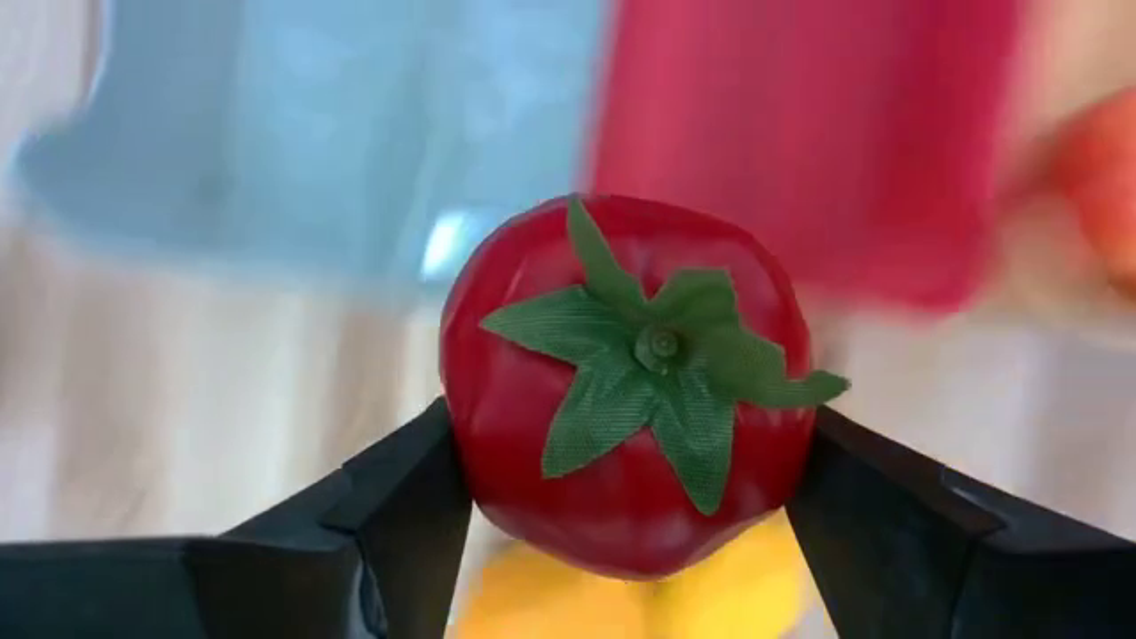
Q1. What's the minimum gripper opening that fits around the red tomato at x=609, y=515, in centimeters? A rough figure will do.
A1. 6 cm.

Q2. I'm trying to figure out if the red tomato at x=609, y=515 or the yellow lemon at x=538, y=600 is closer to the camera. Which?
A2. The red tomato.

